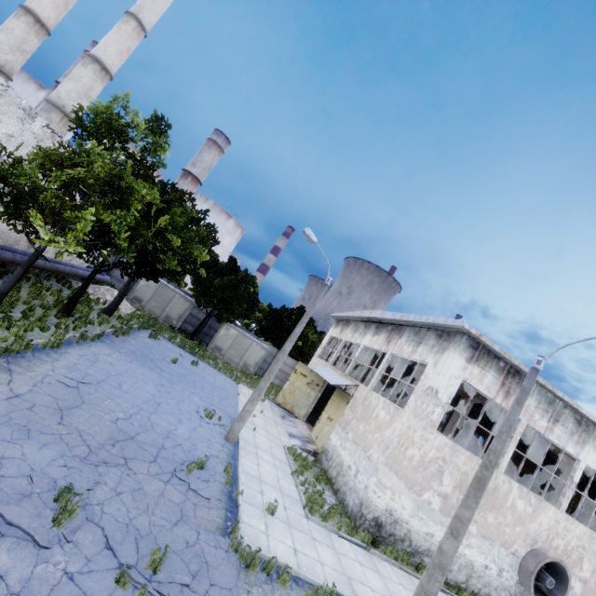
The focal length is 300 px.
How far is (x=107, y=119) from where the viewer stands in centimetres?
1121

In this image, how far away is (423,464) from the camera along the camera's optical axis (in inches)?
513

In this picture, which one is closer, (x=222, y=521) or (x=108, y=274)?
(x=222, y=521)

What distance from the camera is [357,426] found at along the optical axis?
55.2ft

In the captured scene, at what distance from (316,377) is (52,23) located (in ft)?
143

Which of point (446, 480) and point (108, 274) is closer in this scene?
point (446, 480)

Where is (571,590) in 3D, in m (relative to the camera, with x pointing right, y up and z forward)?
(13.11, -14.04, 14.29)

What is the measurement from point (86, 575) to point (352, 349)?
1116 inches

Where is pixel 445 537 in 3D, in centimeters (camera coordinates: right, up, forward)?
(416, -676, 841)

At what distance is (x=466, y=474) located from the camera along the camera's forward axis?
13.4 metres

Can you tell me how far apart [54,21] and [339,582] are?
49625 millimetres

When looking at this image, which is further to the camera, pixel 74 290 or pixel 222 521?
pixel 74 290

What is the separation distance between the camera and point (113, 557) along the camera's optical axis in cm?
568

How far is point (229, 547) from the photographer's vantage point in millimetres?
7613

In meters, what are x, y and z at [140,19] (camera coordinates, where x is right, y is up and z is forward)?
(-16.37, 28.93, 30.91)

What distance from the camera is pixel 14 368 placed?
9.20 metres

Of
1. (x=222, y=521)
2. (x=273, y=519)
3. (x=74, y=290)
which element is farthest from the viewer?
(x=74, y=290)

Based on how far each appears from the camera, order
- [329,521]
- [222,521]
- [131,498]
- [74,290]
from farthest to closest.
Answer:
[74,290], [329,521], [222,521], [131,498]

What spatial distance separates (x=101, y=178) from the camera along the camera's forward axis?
10859mm

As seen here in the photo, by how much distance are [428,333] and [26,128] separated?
896 inches

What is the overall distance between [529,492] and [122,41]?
4854cm

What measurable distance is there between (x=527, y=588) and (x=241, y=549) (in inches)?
570

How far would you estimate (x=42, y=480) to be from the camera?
6227mm
